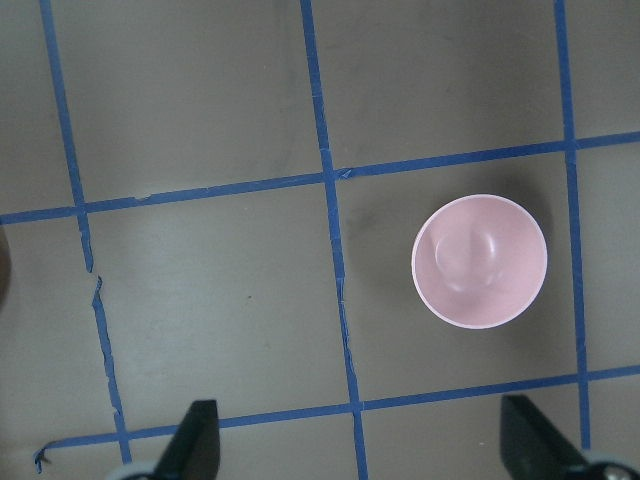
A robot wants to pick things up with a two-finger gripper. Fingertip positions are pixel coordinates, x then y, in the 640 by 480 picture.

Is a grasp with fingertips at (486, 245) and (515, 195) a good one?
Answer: Yes

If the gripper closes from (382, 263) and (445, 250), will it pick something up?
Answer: Yes

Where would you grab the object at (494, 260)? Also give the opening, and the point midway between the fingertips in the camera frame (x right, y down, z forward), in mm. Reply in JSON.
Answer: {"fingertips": [[481, 254], [547, 228]], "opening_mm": 66, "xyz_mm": [180, 0, 433]}

